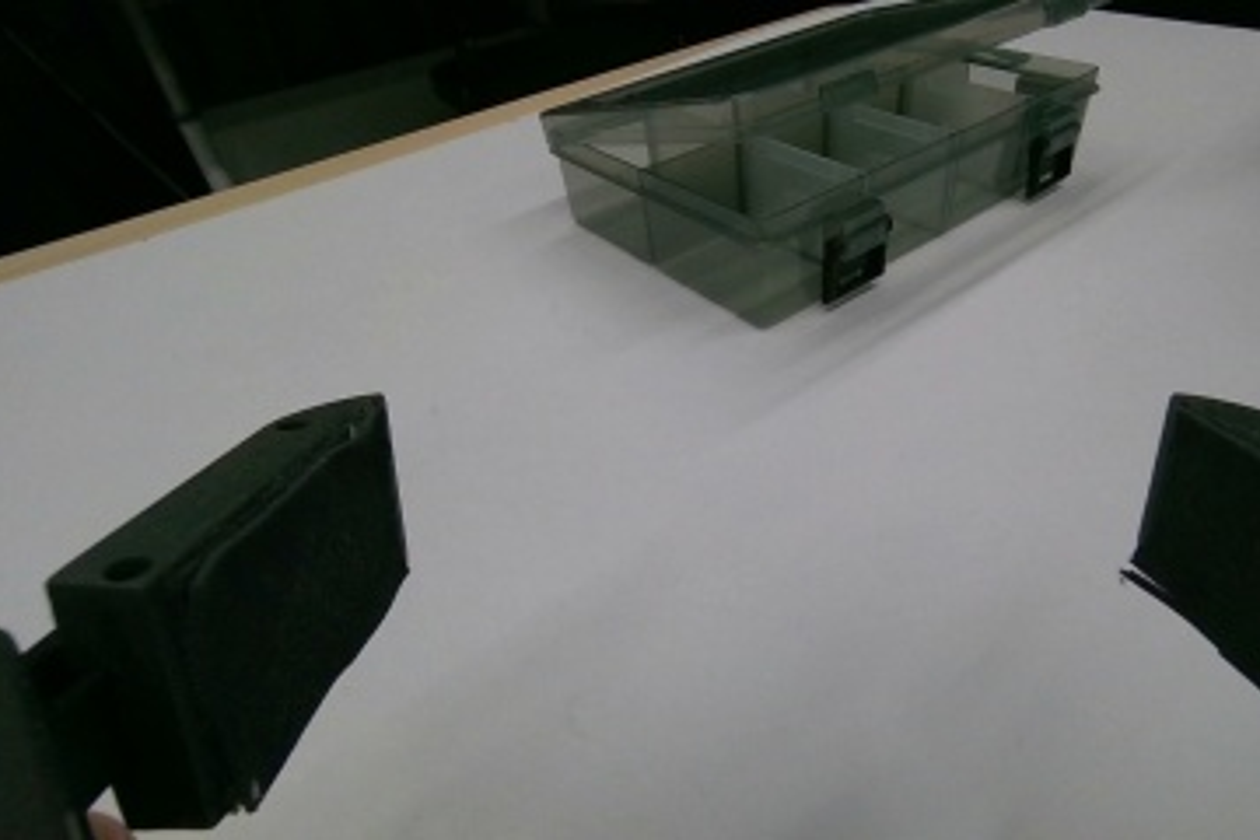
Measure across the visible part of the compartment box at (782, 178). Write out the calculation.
Real size ~ 21.3 cm
Edge pixels: (602, 235), (1093, 81)
Apparent size = sqrt((1093 - 602)**2 + (235 - 81)**2) = 515 px
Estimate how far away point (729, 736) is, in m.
0.152
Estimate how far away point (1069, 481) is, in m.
0.198
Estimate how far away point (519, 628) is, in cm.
17.5
